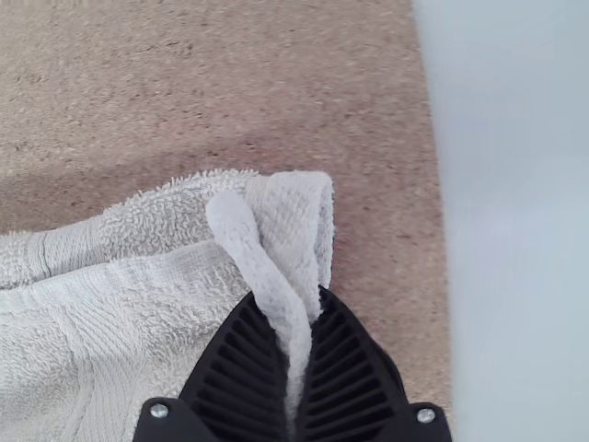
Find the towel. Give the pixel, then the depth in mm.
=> (130, 322), 132 millimeters
